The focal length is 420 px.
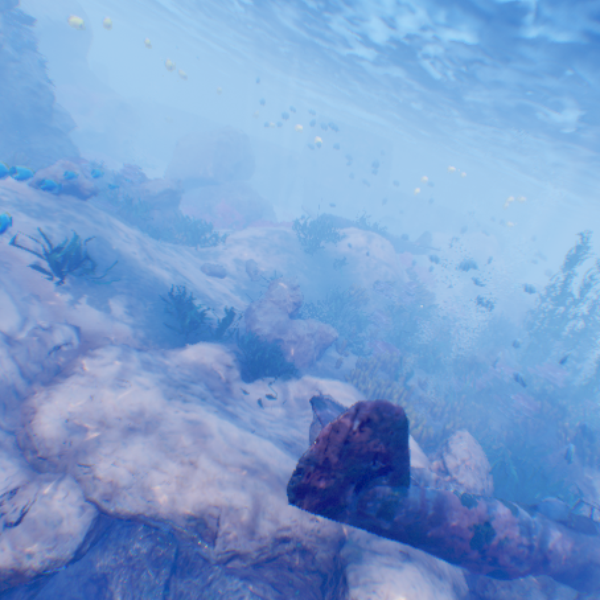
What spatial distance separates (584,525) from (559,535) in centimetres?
153

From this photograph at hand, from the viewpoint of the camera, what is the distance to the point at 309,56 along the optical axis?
101 feet

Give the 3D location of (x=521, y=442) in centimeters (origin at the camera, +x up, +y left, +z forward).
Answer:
(-430, -671, 1268)

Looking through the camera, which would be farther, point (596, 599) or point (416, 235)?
point (416, 235)

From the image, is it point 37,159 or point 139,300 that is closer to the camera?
point 139,300

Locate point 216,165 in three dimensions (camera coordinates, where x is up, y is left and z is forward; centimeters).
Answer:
(913, 567, 2880)

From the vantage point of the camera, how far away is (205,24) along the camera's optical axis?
3492cm

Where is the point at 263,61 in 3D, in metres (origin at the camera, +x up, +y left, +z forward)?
(23.10, 3.47, 40.70)

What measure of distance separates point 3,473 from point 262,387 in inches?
218

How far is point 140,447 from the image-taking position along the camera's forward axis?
7589 millimetres

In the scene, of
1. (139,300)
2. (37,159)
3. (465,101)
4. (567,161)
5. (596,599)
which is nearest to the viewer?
(596,599)

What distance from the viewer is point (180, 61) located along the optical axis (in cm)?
7443

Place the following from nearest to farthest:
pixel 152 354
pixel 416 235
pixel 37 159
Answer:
pixel 152 354, pixel 37 159, pixel 416 235

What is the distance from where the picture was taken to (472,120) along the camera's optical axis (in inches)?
1169

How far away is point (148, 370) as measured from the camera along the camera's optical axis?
364 inches

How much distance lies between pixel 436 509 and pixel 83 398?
6.48 meters

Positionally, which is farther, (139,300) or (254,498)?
(139,300)

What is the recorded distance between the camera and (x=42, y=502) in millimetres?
6789

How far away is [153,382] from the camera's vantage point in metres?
8.84

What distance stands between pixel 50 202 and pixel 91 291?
4058 mm

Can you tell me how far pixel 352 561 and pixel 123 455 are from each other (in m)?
4.18

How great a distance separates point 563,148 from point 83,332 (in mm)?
29926

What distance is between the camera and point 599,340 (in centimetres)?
4440
